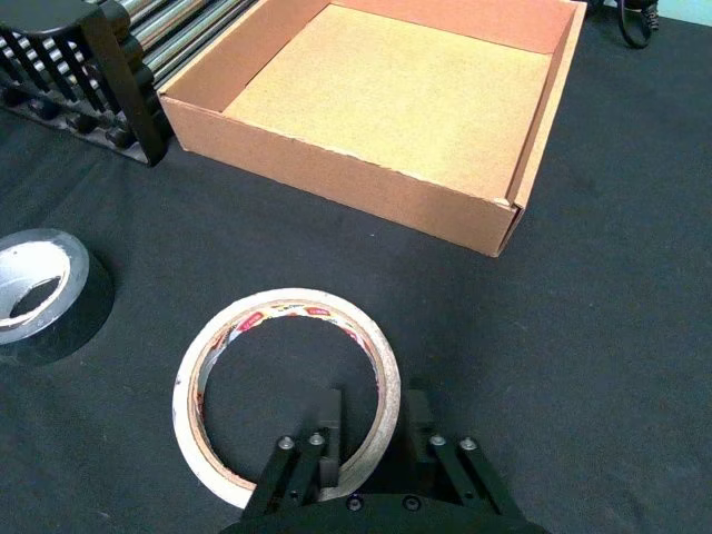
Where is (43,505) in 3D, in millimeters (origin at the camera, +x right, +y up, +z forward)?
(-119, -88, 164)

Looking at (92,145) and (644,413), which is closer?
(644,413)

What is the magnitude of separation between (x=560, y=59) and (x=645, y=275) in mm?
137

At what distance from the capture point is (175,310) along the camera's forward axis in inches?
8.25

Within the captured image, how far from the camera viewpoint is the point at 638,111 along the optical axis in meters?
0.289

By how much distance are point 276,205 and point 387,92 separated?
0.119 metres

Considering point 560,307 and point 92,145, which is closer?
point 560,307

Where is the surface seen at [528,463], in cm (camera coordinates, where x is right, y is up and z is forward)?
(6.7, -7.5, 17.2)

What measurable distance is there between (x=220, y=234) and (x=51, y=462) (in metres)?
0.124

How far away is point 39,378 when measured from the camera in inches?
7.52

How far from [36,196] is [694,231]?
1.210ft

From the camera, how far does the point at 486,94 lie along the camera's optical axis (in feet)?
0.974

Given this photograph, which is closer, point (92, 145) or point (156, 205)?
point (156, 205)

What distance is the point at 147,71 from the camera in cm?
23.8

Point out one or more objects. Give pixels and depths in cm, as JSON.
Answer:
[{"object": "white tape", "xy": [287, 391], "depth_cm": 18.8}]

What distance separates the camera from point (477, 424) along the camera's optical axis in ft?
0.591

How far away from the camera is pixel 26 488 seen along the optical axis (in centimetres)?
16.8

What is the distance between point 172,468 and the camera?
171 millimetres
